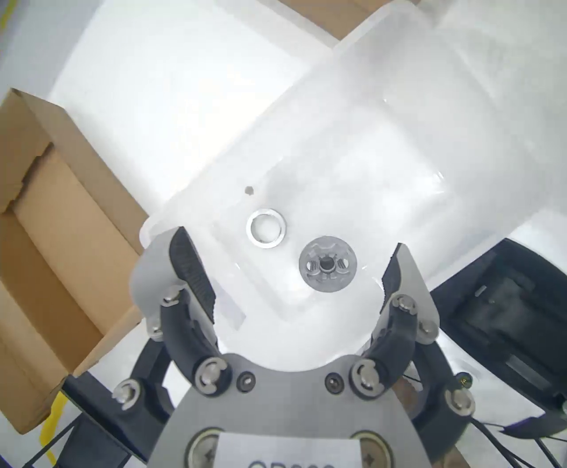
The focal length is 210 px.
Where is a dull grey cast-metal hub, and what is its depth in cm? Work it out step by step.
Location: (328, 260)
Edge pixels: (307, 244), (348, 284)
Span in the image = sqrt((348 - 307)^2 + (284 - 244)^2) = 57 px
True span ≈ 5.5 cm
Distance = focal length * true span / span in the image = 210 * 5.5 / 57 = 20.3 cm
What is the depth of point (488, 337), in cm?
51.1
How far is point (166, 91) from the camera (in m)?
0.262
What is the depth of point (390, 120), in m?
0.232
